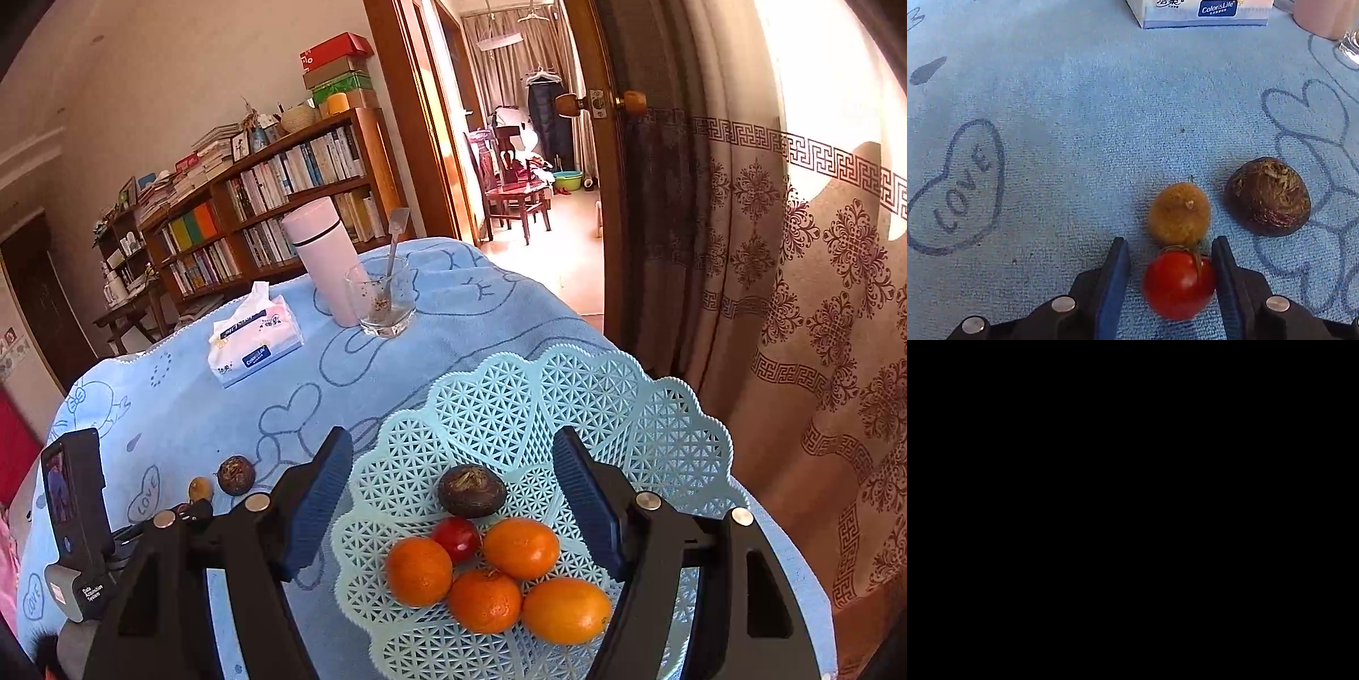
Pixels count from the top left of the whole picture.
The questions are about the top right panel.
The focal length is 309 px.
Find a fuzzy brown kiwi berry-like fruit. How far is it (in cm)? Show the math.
Position in the image: (1180, 212)
Edges: (1148, 212), (1211, 216)
Apparent size = √((1211 - 1148)² + (216 - 212)²) = 63 px
Actual size ≈ 2.5 cm
Distance = focal length × actual size / apparent size = 309 × 2.5 / 63 = 12.3 cm
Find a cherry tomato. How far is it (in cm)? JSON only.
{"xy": [1180, 285], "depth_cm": 10.1}
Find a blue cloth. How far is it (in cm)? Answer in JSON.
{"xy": [1073, 96], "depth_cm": 17.2}
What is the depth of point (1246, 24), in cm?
25.3
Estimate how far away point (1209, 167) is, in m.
0.155
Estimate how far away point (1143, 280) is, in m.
0.109
